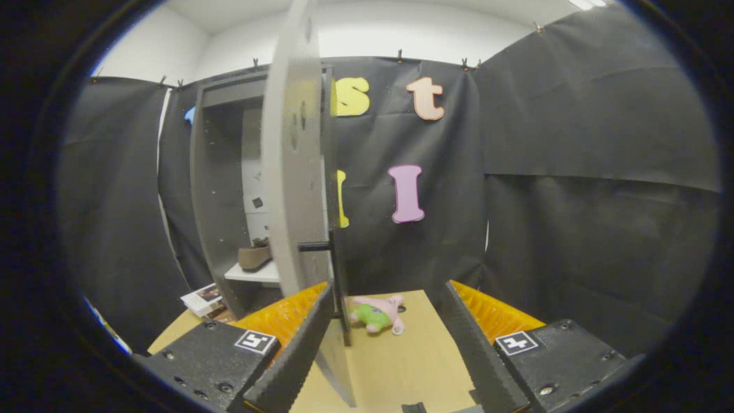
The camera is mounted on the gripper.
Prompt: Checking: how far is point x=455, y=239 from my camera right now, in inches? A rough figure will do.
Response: 41

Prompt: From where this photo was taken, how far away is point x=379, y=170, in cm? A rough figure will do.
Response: 103

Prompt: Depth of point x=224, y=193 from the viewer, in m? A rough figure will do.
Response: 0.62

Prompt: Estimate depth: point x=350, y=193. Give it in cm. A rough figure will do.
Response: 106

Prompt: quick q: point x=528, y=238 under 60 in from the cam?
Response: yes

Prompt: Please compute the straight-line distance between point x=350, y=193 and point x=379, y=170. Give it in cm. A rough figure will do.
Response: 19

